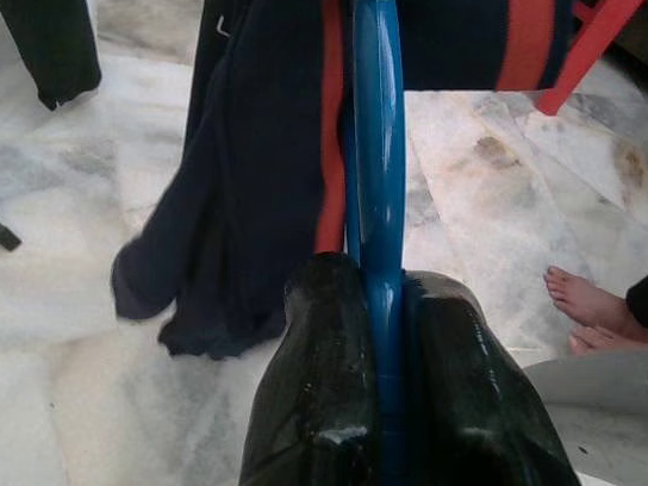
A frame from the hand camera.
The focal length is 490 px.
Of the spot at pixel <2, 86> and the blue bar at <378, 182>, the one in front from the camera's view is the blue bar at <378, 182>.
